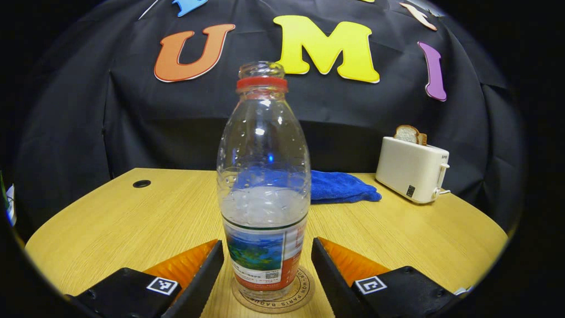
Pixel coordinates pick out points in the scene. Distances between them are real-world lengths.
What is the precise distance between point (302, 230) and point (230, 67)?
49.1 cm

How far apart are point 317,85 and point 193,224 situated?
1.514 ft

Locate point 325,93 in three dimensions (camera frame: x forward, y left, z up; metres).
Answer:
(0.445, -0.118, 0.202)

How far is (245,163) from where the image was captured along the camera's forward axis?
0.090 meters

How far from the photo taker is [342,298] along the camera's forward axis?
0.063m

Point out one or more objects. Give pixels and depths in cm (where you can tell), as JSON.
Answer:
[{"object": "water bottle", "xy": [263, 190]}, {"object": "blue cloth", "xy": [341, 186], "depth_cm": 35.9}, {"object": "wooden table", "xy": [139, 223], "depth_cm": 19.7}, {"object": "round coaster", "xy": [299, 296], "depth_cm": 11.4}, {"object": "white toaster", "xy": [412, 169], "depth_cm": 32.6}]

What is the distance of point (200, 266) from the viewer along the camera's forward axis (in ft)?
0.288

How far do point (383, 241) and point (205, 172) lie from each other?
1.556 feet

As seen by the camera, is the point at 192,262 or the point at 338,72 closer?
the point at 192,262

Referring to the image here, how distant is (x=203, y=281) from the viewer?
7.6 centimetres

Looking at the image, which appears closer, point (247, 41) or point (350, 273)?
point (350, 273)

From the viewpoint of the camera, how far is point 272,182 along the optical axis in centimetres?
9.0

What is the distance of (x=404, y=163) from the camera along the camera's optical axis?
35.3 cm

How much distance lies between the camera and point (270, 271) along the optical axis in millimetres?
96

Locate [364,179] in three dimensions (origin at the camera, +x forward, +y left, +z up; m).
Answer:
(0.470, -0.237, -0.062)

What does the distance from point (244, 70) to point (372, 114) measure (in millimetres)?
481

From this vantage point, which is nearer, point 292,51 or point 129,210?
point 129,210

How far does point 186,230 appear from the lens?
0.690 ft
